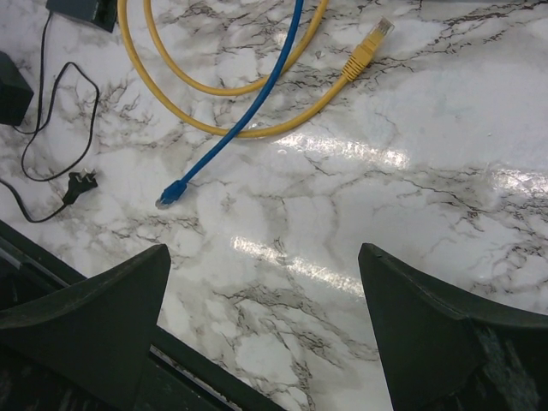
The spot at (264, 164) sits 278 millimetres from the camera.
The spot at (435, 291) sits 90 millimetres from the camera.
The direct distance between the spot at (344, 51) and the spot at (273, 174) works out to 106 millimetres.
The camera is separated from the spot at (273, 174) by 273 millimetres.
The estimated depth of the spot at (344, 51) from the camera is 246 millimetres.
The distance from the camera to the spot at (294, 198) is 264 millimetres.
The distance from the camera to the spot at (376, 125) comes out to 235 millimetres.
